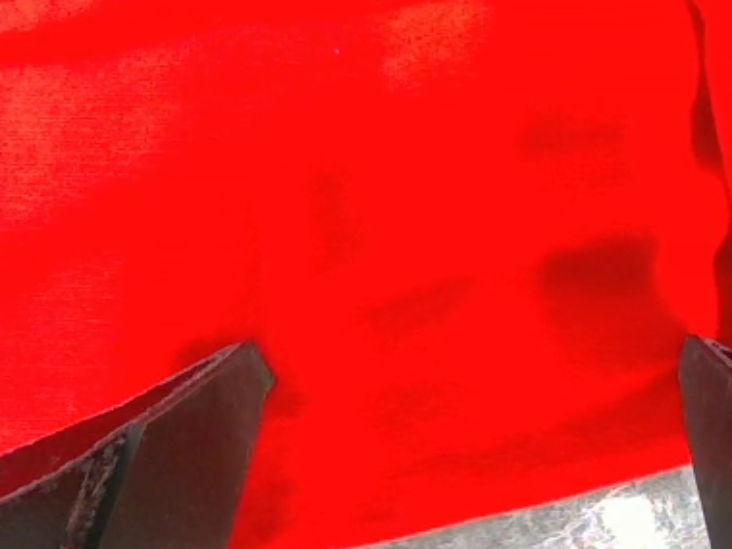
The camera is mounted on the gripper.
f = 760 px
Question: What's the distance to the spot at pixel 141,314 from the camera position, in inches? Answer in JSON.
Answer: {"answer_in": 6.1}

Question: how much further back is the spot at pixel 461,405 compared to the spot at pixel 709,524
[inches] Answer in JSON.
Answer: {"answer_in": 0.9}

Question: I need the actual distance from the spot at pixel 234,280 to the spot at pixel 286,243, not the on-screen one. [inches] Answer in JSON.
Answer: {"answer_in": 0.5}

